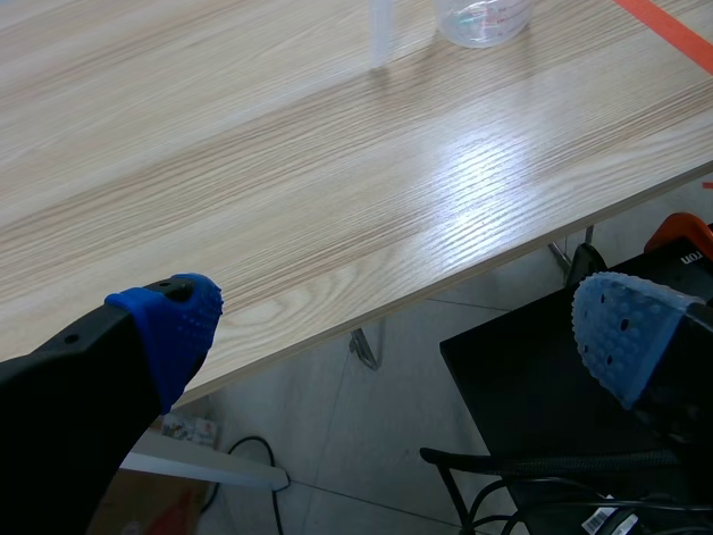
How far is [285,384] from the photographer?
3.375 ft

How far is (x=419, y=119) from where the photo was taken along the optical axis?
0.334m

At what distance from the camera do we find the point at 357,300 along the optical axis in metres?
0.273

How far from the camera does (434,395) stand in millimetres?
950

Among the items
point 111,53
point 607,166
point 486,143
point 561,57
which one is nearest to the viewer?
point 607,166

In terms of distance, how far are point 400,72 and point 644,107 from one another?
0.587ft

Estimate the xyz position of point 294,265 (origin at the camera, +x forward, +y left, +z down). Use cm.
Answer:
(29.4, 4.0, -0.1)

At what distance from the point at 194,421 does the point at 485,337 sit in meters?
0.723

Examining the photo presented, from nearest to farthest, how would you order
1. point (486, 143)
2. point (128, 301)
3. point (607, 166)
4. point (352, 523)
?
point (128, 301) < point (607, 166) < point (486, 143) < point (352, 523)

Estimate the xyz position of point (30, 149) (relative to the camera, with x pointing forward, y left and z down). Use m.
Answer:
(0.408, 0.297, -0.107)

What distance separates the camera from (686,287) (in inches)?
17.75

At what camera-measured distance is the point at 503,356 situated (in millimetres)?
472

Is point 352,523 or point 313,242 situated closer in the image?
point 313,242

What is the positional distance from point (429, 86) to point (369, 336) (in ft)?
2.488

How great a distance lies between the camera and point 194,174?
13.86 inches

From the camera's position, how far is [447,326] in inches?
40.11

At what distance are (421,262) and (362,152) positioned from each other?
10.3cm

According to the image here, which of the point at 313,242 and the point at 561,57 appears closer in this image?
the point at 313,242

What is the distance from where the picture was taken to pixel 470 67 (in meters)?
0.350

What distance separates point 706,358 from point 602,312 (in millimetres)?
24

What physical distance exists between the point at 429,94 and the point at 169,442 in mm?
484

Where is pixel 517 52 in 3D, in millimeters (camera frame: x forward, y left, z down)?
(348, -126, -168)
